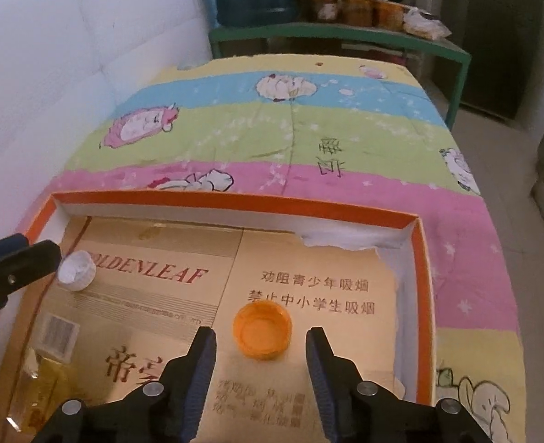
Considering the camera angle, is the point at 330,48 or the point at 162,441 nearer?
the point at 162,441

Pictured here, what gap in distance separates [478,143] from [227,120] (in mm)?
1514

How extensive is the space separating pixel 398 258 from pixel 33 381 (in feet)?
0.813

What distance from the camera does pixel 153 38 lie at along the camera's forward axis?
485 millimetres

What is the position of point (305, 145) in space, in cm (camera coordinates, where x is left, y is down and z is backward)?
(-3.2, -7.3, -26.4)

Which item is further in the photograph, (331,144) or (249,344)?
(331,144)

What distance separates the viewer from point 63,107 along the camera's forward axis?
0.997 ft

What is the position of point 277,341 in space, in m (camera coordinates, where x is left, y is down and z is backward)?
(-0.003, 0.061, -0.135)

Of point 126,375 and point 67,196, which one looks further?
point 67,196

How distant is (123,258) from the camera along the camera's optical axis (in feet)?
0.612

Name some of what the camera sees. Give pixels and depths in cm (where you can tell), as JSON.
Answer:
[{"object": "clear yellowish bottle", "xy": [38, 387]}, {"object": "white cap", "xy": [76, 270], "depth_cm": 17.0}, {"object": "box", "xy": [231, 201], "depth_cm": 18.1}, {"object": "orange cap", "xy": [262, 329], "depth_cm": 13.9}]

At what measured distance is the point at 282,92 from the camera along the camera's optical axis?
1.158 feet

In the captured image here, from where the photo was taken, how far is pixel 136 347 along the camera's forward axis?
13.9 centimetres

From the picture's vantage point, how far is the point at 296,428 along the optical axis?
11.0 centimetres

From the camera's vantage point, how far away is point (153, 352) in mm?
137

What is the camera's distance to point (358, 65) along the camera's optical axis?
0.437 m

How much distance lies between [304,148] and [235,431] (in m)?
0.233

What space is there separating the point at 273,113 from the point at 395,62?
52.04 inches
